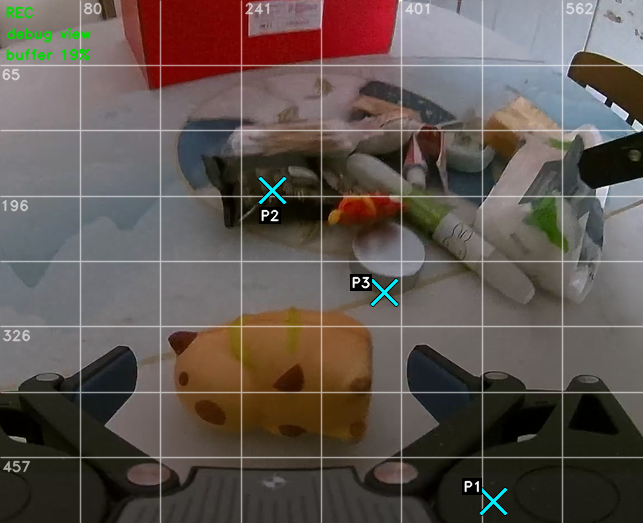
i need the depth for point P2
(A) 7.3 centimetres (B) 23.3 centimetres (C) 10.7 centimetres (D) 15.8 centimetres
B
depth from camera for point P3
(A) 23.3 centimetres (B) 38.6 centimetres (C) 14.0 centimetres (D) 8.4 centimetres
A
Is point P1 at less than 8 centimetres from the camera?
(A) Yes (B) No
A
